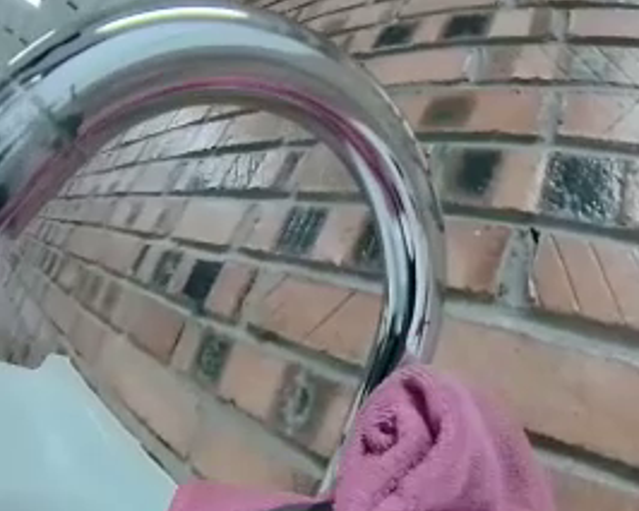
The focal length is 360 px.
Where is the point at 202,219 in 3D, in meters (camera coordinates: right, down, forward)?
(-0.125, -0.040, 0.393)

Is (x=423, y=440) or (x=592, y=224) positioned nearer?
(x=423, y=440)

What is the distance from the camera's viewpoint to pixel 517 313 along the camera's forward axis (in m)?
0.176

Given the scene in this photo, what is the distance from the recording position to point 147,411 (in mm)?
313

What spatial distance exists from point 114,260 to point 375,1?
1.590 ft

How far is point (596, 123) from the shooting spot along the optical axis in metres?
0.199

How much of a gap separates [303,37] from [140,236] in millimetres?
454

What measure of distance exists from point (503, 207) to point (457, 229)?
0.032m

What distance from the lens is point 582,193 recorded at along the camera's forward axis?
0.185m

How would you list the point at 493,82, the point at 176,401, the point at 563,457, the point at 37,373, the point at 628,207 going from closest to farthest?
the point at 563,457 → the point at 628,207 → the point at 493,82 → the point at 176,401 → the point at 37,373

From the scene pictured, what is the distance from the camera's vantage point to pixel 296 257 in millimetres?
287

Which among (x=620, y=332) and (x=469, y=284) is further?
(x=469, y=284)

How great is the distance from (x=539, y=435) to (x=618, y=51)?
0.286m

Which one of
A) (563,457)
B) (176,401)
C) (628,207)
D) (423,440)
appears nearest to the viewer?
(423,440)

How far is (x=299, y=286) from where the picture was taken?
0.271 meters

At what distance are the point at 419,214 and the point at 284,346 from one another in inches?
6.76

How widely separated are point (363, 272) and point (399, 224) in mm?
133

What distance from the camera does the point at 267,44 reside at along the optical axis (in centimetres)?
7.5

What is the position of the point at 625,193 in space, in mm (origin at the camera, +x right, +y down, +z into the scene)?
(174, -44, 170)

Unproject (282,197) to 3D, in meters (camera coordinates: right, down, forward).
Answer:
(-0.033, -0.052, 0.331)

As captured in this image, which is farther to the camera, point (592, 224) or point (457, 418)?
point (592, 224)

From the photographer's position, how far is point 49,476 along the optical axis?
0.815 feet

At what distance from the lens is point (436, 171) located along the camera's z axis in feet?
0.824
